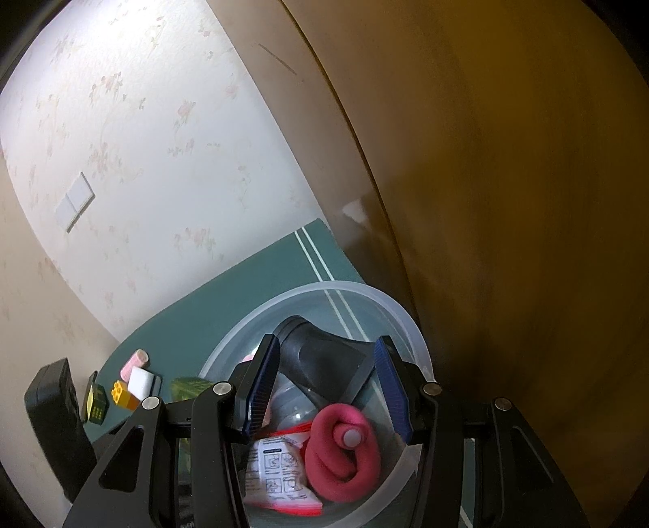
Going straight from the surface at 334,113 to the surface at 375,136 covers 5.9 centimetres.
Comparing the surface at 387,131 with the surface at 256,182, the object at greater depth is the surface at 256,182.
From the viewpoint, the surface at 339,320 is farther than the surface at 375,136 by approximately 9.0 centimetres.
